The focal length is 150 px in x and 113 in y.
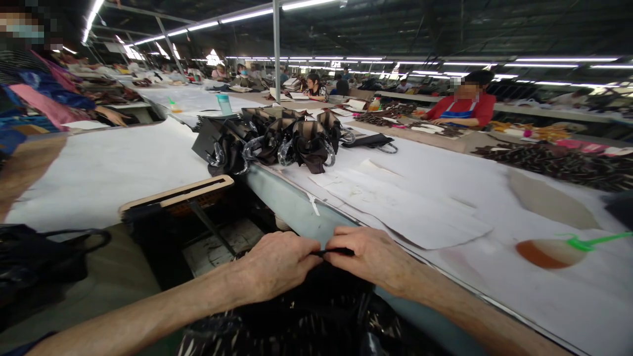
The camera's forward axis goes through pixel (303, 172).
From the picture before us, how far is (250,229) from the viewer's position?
1.03 meters

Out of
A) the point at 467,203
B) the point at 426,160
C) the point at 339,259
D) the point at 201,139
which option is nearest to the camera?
the point at 339,259

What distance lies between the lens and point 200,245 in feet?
3.00

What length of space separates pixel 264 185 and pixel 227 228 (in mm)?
632

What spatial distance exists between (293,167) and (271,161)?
0.286ft

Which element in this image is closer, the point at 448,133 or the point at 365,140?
the point at 365,140

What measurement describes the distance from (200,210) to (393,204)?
59.1 cm

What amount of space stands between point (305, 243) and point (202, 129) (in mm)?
658

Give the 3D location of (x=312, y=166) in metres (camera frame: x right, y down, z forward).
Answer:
(0.031, -0.027, 0.546)

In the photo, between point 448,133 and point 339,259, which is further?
point 448,133

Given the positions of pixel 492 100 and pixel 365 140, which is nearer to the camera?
pixel 365 140

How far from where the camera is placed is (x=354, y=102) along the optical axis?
2.03 meters

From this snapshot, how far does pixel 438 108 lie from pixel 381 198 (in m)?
1.76

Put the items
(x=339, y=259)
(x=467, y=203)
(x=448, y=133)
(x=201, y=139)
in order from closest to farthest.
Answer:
(x=339, y=259) → (x=467, y=203) → (x=201, y=139) → (x=448, y=133)

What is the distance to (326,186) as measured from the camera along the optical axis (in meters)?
0.51

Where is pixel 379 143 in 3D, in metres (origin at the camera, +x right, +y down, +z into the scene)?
(0.397, -0.201, 0.809)

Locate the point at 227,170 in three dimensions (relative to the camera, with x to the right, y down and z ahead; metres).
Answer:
(-0.268, -0.007, 0.536)

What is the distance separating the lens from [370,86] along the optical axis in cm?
440.3

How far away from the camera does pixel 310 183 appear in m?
0.51

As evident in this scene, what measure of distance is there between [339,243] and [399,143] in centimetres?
93.1

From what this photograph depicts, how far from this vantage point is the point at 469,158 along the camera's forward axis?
79.6 centimetres

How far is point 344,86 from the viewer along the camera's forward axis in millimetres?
4606

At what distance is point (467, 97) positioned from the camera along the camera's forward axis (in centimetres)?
130.4
